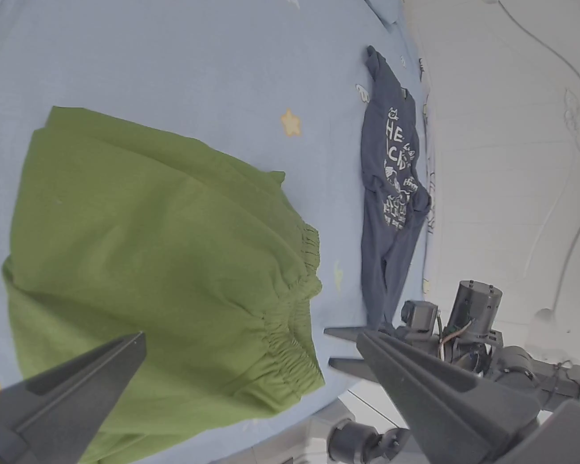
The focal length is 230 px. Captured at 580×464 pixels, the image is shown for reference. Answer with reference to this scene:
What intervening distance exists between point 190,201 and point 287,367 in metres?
0.17

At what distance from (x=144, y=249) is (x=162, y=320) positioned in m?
0.06

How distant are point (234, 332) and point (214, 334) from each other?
0.063ft

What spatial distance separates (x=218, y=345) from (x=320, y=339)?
209 mm

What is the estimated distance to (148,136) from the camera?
0.462 feet

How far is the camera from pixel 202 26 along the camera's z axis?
185 millimetres

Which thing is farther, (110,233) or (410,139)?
(410,139)

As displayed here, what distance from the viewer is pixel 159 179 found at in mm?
142

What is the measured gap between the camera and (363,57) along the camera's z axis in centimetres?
42.9

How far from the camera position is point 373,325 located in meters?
0.44

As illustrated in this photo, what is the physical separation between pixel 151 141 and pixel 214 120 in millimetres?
85

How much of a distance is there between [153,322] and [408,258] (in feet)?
1.94

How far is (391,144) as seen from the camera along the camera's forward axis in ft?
1.57

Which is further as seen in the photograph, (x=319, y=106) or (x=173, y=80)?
(x=319, y=106)

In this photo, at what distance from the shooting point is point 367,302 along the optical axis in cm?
42.8

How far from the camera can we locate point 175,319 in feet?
0.53

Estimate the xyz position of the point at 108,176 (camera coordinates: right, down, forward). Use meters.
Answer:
(-0.121, -0.038, 0.121)

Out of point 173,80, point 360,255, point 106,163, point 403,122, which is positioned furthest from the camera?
point 403,122

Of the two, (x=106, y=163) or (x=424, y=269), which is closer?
(x=106, y=163)

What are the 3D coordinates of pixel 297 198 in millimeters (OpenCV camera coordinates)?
(10, -43, 294)

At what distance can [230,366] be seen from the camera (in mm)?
181

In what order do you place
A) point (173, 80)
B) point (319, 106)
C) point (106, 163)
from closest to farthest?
1. point (106, 163)
2. point (173, 80)
3. point (319, 106)

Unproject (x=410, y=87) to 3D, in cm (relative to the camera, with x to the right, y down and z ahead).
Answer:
(41.6, -46.9, 65.1)
